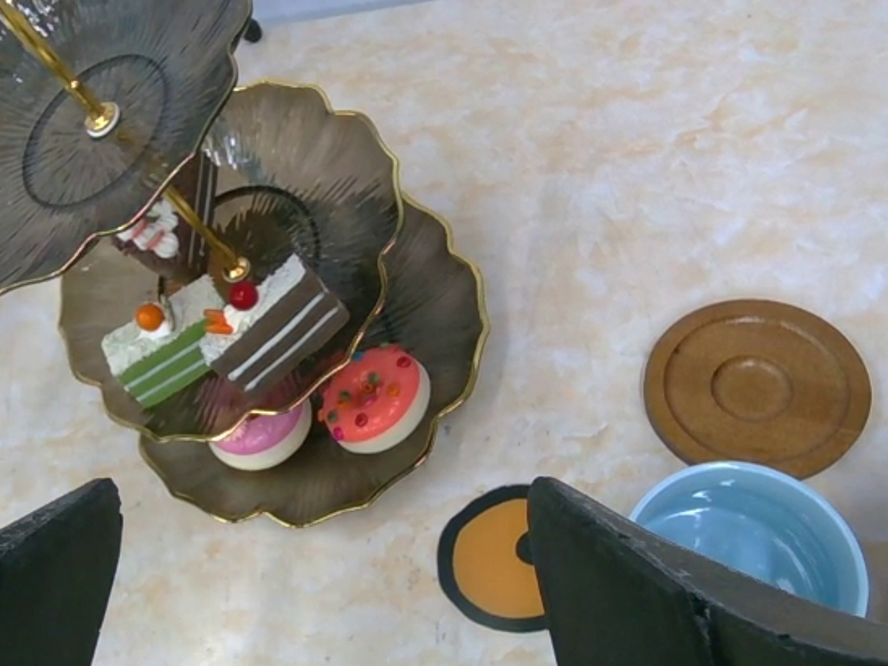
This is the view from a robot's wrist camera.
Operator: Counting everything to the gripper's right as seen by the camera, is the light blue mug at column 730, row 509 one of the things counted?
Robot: Yes.
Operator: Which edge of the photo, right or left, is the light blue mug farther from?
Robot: Left.
